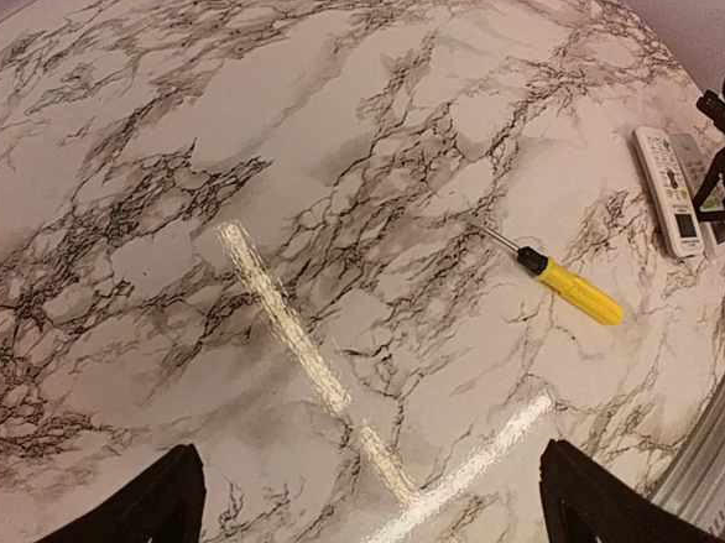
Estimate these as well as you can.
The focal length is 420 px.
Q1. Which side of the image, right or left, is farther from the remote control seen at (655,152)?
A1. left

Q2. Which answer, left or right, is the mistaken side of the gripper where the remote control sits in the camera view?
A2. left

